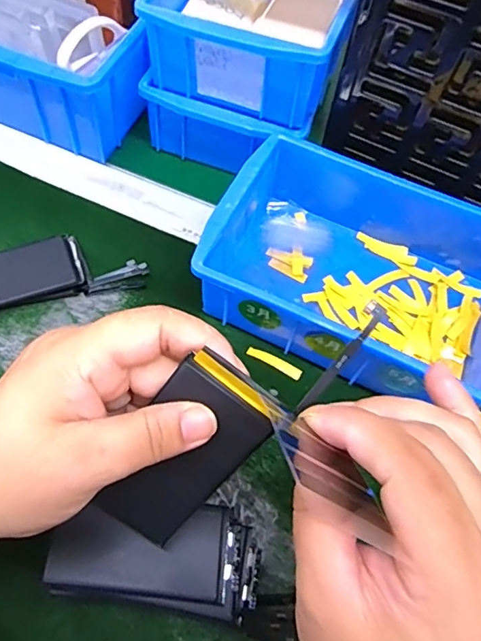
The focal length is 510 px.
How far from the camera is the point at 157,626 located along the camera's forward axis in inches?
10.45

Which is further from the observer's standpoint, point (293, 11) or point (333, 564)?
point (293, 11)

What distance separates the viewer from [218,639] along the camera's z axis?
266 mm

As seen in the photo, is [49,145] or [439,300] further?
[49,145]

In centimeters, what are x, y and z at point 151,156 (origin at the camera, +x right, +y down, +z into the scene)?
(-8.0, -14.7, 45.1)

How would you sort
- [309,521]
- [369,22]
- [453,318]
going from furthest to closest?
[453,318], [369,22], [309,521]

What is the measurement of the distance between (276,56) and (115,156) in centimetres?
17.9

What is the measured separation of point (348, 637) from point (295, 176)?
0.309 meters

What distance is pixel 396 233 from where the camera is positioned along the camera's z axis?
0.388 m

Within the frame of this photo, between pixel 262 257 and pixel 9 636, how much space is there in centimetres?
28.3

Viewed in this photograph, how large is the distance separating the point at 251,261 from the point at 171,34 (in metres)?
0.161

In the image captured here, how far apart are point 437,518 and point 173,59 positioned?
0.335 meters

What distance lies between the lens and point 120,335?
0.179 meters

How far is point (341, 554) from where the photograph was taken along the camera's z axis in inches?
6.30

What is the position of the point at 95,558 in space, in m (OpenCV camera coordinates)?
(-0.070, 0.115, 0.238)

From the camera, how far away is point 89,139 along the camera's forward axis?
0.401m

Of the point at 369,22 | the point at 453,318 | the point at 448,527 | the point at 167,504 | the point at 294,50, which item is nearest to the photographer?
the point at 448,527

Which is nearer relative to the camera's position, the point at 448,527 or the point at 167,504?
the point at 448,527

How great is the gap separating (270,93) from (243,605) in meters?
0.312

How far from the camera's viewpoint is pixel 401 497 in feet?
0.482

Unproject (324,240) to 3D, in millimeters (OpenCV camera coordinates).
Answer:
(63, -61, 392)

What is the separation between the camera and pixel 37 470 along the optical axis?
0.528ft

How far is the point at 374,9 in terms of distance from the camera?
277 millimetres
